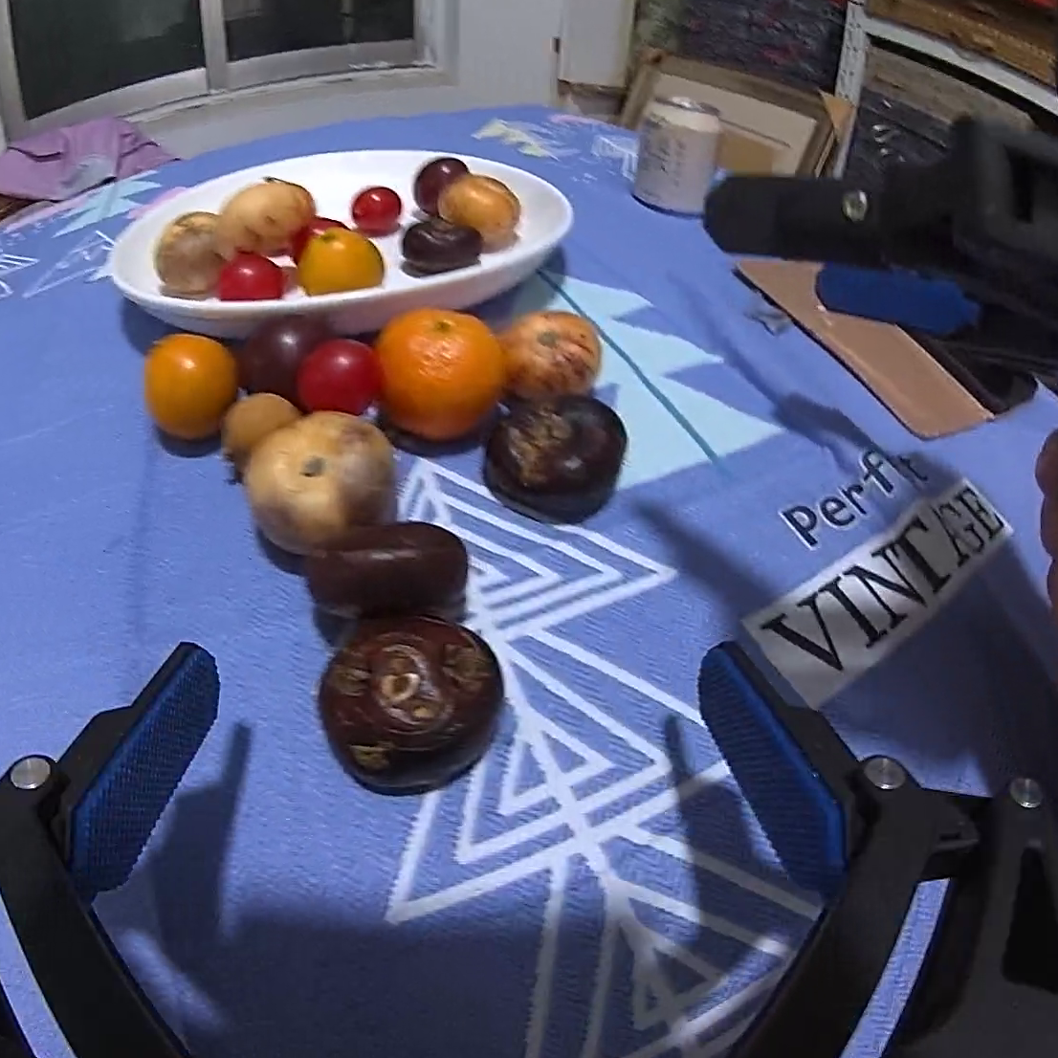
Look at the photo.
If a waterline drawn on the image rose steadily from its bottom edge, which of the orange at <442, 363> or the silver drink can at <681, 129> would it reach first?
Answer: the orange
If a crop box centered on the silver drink can at <681, 129> were slid until it was centered on the orange at <442, 363>, would it slide left or right?
Answer: left
From this camera angle, which side of the silver drink can at <681, 129> should you avoid searching to find the tan round fruit at <319, 479>: right or left?
Answer: right
If pixel size alone were used to judge real size, would that method underestimate or overestimate the orange at <442, 363> relative to the silver drink can at <681, 129>?
Answer: overestimate
If the purple garment at <59, 164> gets towed away from the middle of the image, which side goes last, left or right?
Answer: right
